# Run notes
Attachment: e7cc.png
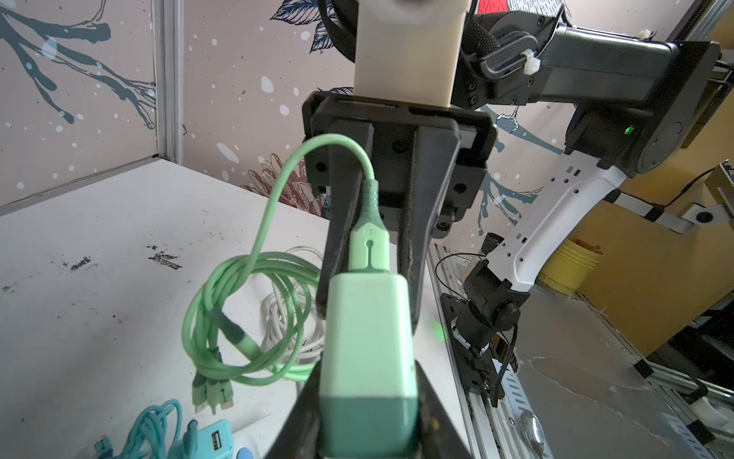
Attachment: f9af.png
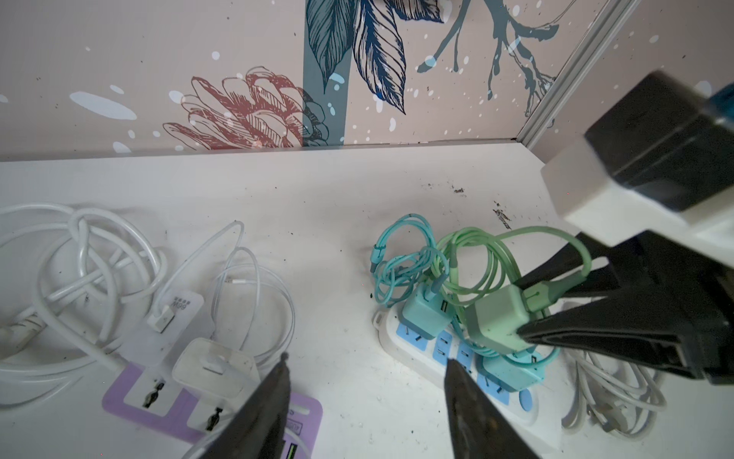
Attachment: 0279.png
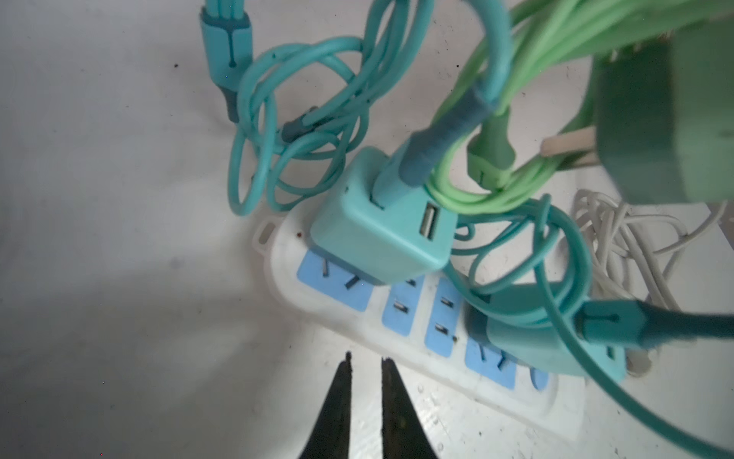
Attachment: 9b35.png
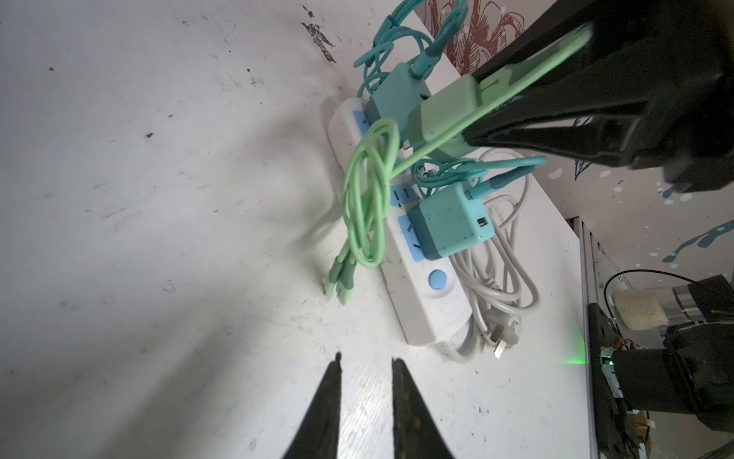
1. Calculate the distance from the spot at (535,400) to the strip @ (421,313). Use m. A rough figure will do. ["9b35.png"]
0.18 m
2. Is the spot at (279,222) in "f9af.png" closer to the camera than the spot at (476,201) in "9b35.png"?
No
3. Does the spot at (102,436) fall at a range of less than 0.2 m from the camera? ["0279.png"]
Yes
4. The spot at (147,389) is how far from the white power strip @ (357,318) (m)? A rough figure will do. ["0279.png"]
0.09 m
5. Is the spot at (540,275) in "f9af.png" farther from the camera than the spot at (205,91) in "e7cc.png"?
No
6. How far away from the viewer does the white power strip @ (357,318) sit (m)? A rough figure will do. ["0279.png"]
0.11 m
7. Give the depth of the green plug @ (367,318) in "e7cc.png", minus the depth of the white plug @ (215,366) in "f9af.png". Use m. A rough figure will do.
-0.09 m
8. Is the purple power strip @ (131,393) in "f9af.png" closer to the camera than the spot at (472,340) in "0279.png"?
No
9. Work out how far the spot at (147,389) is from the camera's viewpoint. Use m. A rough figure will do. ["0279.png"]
0.10 m
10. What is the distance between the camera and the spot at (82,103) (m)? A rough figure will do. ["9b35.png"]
0.13 m
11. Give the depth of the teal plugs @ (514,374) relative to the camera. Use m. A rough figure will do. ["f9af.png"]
0.24 m
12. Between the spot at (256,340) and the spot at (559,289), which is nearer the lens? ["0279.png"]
The spot at (559,289)
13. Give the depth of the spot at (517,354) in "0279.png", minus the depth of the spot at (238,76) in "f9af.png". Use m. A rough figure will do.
-0.28 m
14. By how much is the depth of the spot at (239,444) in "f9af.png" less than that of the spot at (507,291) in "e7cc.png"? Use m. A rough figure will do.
0.32 m
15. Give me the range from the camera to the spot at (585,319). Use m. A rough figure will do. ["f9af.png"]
0.14 m
